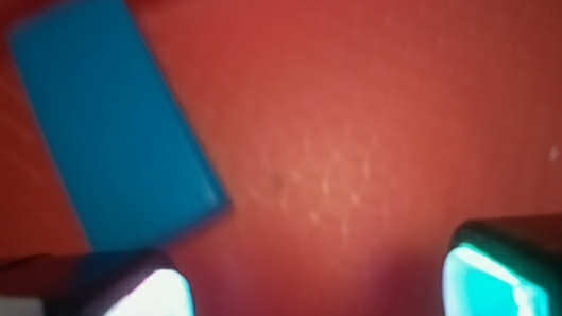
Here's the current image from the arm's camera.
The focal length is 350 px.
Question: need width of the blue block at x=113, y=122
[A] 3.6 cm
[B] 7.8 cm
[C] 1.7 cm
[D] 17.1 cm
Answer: [A]

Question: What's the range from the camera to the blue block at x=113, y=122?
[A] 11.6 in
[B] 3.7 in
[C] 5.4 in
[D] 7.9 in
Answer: [B]

